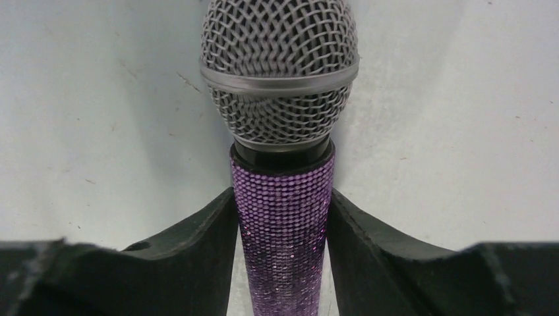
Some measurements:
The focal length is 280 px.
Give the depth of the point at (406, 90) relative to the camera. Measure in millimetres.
It's 126 millimetres away.

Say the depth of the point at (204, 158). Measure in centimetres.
Close to 14.3 centimetres.

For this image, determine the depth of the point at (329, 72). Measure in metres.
0.078 metres or so.

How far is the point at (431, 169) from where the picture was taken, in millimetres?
The point at (431, 169) sits about 147 millimetres away.

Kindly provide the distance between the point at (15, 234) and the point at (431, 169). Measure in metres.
0.243 metres

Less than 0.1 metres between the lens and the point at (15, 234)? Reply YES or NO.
NO

